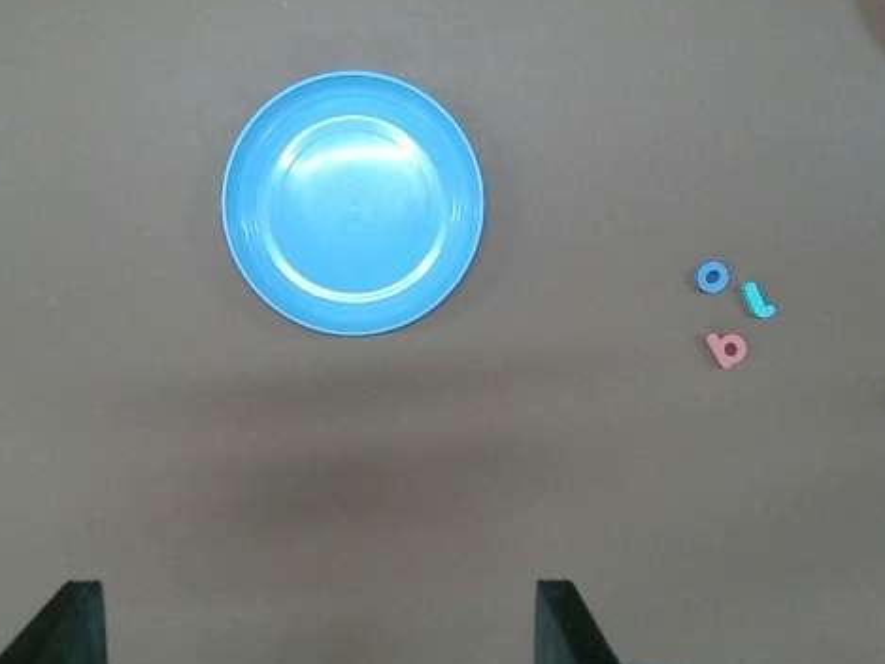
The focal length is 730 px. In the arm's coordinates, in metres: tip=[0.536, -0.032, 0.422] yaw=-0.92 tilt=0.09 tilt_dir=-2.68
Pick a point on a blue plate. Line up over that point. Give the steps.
Blue plate: pixel (355, 200)
Spot straight below the gripper: (364, 303)
Gap right in the image ≈ -0.005 m
Gap up in the image ≈ 0.079 m
Image right, in the arm's axes = (cos(yaw), sin(yaw)) = (cos(-0.92), sin(-0.92)) = (0.606, -0.796)
Image up, in the arm's axes = (-sin(yaw), cos(yaw)) = (0.796, 0.606)
Move = gap right × image right + gap up × image up = -0.005 × (0.606, -0.796) + 0.079 × (0.796, 0.606) = (0.060, 0.052) m
Target = tip + move = (0.536, -0.032) + (0.060, 0.052) = (0.596, 0.020) m
Distance to move = √(0.060² + 0.052²) = 0.079 m
Lined up already (within 0.02 m)? 0.079 ≥ 0.02, so no
